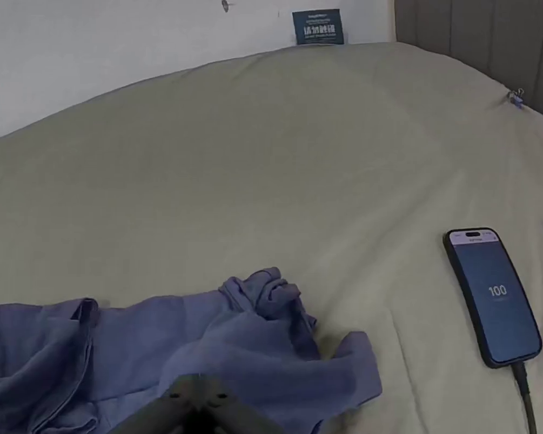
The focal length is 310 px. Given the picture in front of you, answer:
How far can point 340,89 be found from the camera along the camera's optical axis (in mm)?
590

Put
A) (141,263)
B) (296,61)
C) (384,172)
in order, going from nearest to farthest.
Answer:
(141,263) < (384,172) < (296,61)

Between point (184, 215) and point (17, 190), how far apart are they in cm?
42.3

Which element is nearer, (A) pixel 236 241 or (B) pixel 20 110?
(A) pixel 236 241

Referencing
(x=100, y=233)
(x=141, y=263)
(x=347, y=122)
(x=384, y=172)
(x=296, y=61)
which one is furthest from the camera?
(x=296, y=61)

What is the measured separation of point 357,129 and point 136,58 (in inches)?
33.29

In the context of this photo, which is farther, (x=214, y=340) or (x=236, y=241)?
(x=236, y=241)

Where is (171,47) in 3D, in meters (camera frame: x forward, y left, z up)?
(0.920, 0.315, 0.593)

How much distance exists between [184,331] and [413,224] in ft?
0.845

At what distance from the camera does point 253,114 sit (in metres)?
0.547

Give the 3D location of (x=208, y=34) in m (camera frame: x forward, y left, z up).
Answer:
(0.924, 0.183, 0.628)

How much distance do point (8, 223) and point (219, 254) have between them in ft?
1.300

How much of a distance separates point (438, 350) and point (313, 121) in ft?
1.265

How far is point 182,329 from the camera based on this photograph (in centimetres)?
20.9

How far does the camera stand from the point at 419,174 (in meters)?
0.375

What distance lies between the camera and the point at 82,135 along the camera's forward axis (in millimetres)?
625

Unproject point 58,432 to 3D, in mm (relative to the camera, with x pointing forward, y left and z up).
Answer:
(137, 138, -148)

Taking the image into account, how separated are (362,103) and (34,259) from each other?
58.7 centimetres

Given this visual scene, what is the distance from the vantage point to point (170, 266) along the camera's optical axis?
30.1 centimetres

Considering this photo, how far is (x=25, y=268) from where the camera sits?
12.12 inches

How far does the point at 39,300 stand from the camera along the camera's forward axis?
270 mm

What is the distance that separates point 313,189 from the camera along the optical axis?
1.217 ft

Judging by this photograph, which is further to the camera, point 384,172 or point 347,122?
point 347,122
